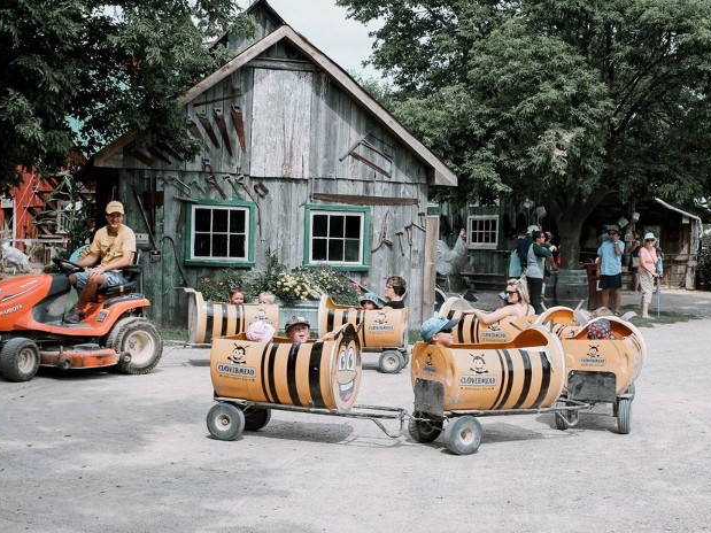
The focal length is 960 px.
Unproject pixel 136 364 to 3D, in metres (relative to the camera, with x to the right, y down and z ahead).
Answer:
(-2.75, 1.23, 12.01)

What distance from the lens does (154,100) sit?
16.0m

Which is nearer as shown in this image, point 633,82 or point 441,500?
point 441,500

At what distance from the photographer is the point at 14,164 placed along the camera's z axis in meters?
14.4

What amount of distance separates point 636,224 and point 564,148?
1926 cm

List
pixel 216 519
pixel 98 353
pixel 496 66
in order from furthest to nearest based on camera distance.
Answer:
pixel 496 66
pixel 98 353
pixel 216 519

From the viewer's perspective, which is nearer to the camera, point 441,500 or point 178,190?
point 441,500

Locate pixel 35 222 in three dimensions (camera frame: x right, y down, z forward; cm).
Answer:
(-1250, -173, 3744)

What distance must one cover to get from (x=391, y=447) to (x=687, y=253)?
32.8 metres

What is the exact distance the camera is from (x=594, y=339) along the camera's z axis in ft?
30.1

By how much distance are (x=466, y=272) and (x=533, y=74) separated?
15.1 metres

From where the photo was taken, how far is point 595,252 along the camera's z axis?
119 ft

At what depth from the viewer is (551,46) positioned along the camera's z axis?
71.4 feet

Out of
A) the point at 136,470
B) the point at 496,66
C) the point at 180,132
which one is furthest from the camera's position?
the point at 496,66

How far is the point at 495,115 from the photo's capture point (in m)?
22.4

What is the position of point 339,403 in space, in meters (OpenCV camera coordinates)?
(-0.14, 1.16, 8.07)

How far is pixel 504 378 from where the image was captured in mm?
7990

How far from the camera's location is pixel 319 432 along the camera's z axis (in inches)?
344

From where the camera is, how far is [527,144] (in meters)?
21.9

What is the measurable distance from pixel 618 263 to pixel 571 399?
11888mm

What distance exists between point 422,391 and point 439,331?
20.8 inches

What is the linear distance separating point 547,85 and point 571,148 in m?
1.50

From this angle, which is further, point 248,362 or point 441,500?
point 248,362
